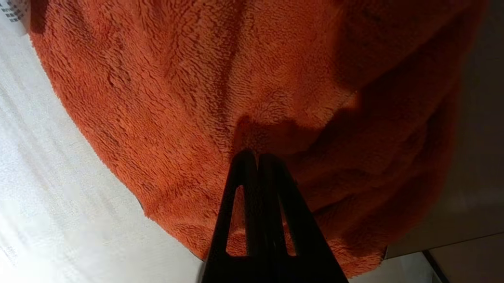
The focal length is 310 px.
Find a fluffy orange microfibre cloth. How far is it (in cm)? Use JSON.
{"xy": [273, 48], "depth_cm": 13.2}
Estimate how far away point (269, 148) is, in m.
0.146
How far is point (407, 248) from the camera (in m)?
0.198
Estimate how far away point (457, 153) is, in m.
0.166
